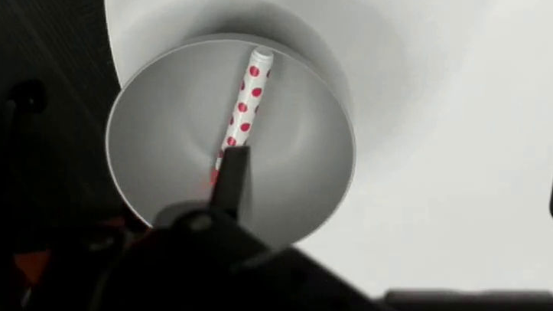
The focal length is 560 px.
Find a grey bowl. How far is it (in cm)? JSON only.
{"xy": [169, 126], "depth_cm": 42.9}
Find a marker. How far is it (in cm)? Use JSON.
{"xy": [244, 106], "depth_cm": 42.0}
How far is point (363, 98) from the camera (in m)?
0.45
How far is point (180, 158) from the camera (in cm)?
44.5
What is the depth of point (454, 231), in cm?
50.7
